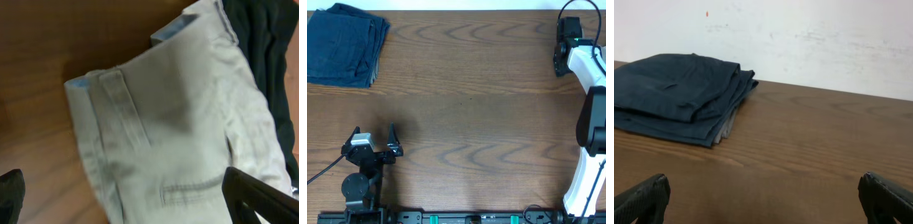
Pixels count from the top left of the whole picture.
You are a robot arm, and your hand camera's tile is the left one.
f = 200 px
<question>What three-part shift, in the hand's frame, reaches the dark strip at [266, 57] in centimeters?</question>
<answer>19.2 cm right, then 2.6 cm up, then 20.2 cm forward</answer>
